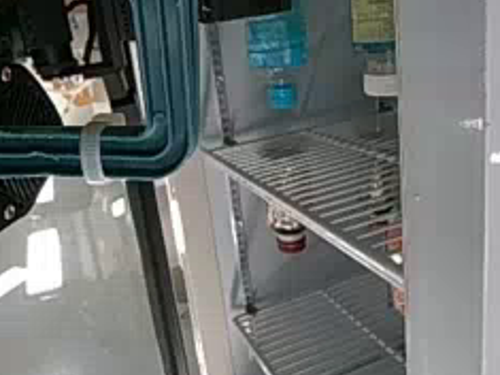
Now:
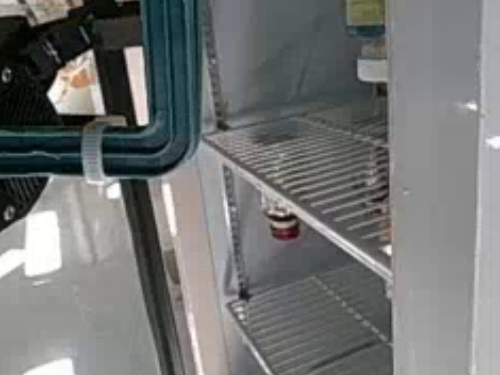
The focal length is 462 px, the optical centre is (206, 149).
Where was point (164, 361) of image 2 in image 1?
out of view
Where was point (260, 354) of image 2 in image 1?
[268, 368]
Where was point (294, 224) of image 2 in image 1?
[301, 238]
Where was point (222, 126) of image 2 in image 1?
[229, 142]
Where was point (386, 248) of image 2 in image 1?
[394, 256]
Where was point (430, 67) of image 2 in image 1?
[438, 79]
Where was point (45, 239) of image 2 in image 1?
[47, 257]
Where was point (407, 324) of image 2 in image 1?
[419, 330]
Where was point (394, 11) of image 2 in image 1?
[402, 28]
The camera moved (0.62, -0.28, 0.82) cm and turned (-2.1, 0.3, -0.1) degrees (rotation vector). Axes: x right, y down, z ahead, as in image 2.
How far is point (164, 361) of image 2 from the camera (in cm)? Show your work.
Match in image 1: out of view, so can't triangulate
Depth by eye ≈ 76.4 cm
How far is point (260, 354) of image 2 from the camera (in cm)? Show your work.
Match in image 1: (268, 368)
Lens distortion: small
With the camera's turn undone = (268, 368) rotated by (2.1, -0.3, 0.1) degrees = (264, 348)
Shift in y = 348 − 354 = -6 px, too small to triangulate
Depth by eye ≈ 62.1 cm
